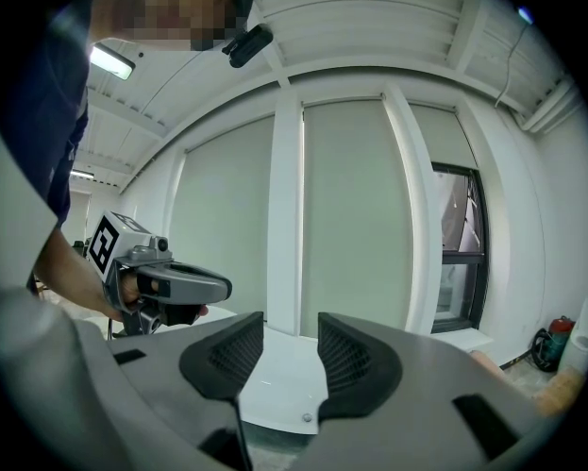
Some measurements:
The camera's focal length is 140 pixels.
Give me the range from the camera to the point at (366, 154). Give it in inches.
The depth is 36 inches.

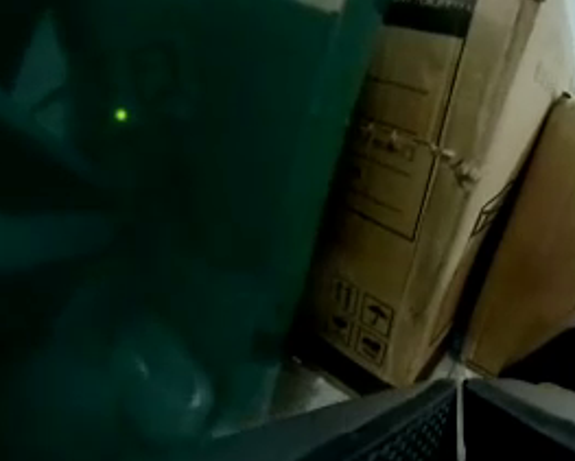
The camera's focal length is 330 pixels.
Give me the range from the camera to the point at (571, 191). Give it in inches.
The depth is 11 inches.

